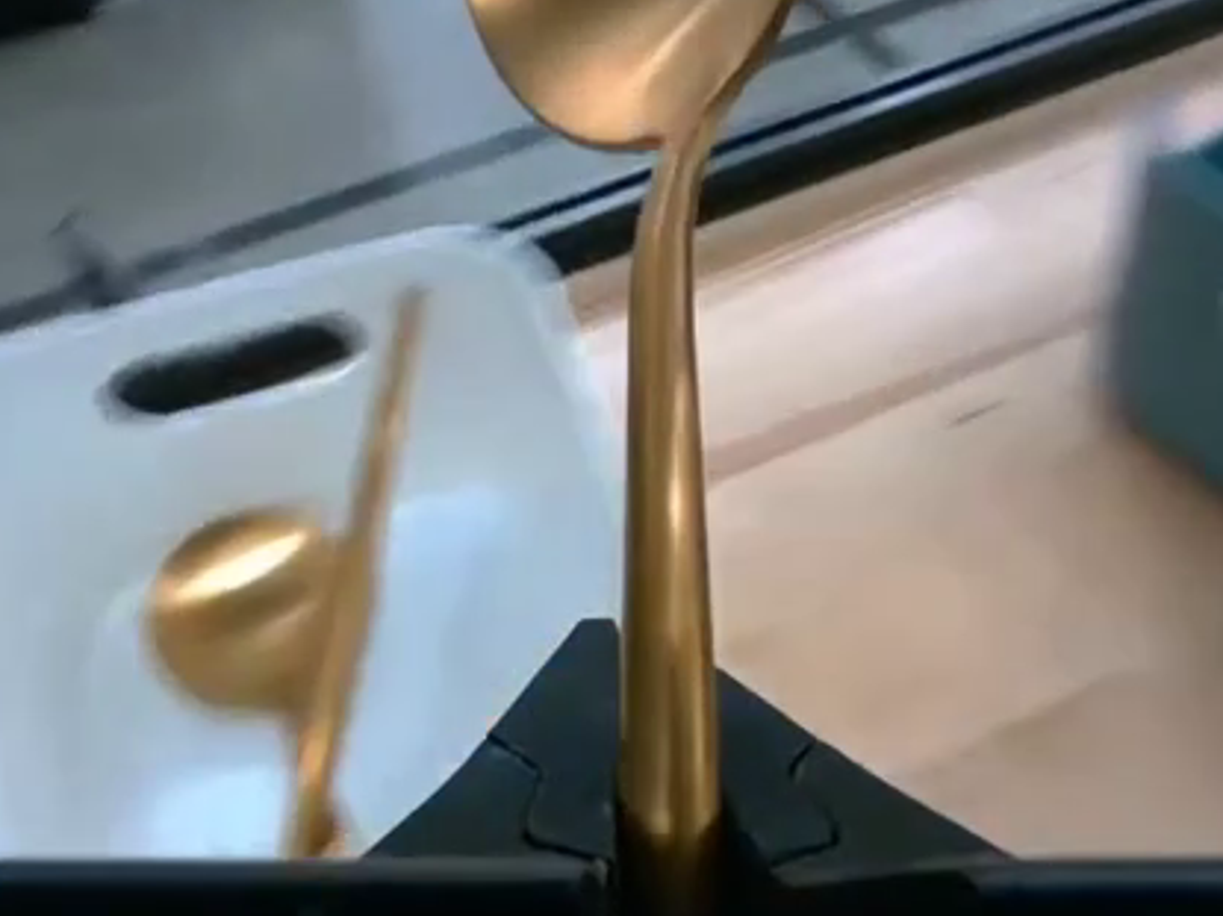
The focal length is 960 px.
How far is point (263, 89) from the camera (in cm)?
211.0
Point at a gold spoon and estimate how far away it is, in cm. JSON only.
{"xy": [260, 593], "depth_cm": 22.1}
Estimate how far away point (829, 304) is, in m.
0.295
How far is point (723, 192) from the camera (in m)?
0.318
